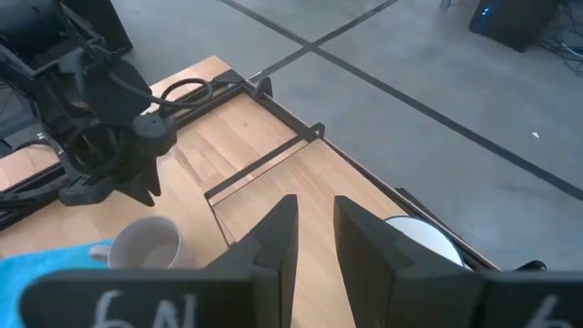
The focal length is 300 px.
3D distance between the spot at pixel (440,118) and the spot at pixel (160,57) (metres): 2.14
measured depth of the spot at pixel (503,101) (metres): 1.94
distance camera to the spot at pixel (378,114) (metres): 1.90
